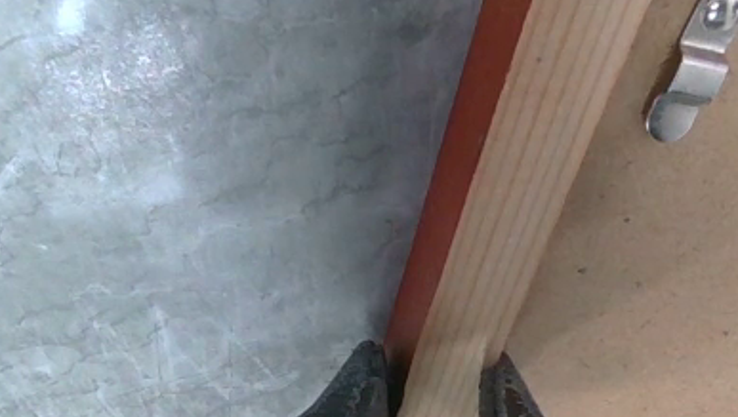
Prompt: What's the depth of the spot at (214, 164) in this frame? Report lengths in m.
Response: 0.127

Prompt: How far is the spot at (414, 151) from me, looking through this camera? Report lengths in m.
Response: 0.128

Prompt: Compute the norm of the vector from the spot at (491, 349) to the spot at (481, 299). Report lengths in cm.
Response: 1.1

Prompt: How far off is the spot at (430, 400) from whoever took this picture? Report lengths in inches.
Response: 5.4

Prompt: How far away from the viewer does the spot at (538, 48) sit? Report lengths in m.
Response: 0.098

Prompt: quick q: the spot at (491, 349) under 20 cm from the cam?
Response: yep

